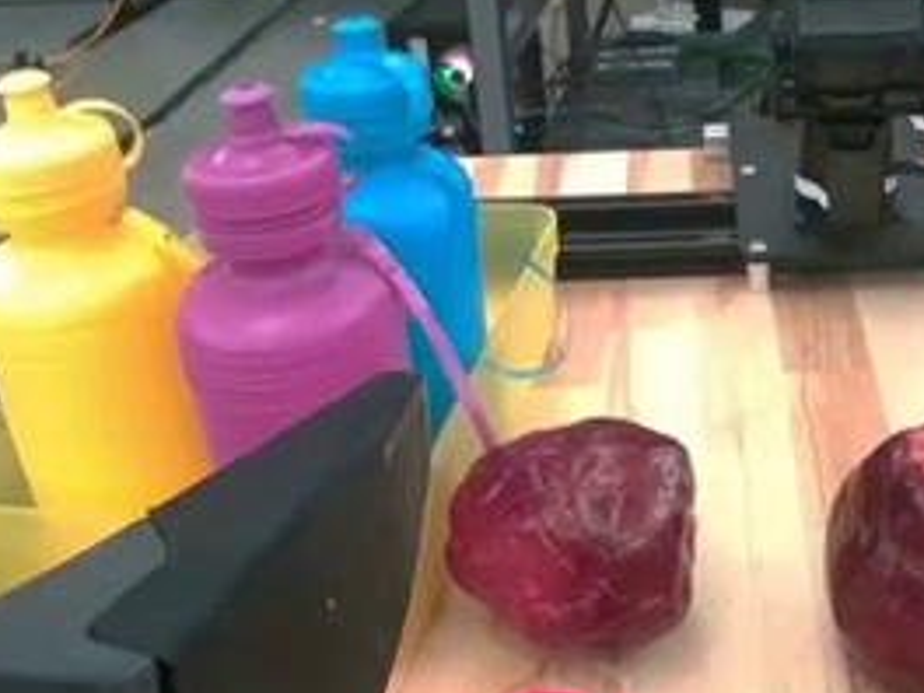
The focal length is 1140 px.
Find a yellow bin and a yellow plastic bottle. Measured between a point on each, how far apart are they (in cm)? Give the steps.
Yellow bin: pixel (1, 537), depth ≈ 39.1 cm
Yellow plastic bottle: pixel (85, 274), depth ≈ 37.7 cm
Offset across the image ≈ 10.0 cm
Depth offset = 39.1 - 37.7 = 1.4 cm
Straight-line distance = √(offset across the image² + depth offset²) = √(10.0² + 1.4²) = 10.1 cm
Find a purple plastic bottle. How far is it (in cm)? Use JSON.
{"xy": [295, 313], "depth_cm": 35.0}
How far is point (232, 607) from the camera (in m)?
0.064
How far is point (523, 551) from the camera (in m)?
0.372
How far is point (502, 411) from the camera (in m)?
0.488
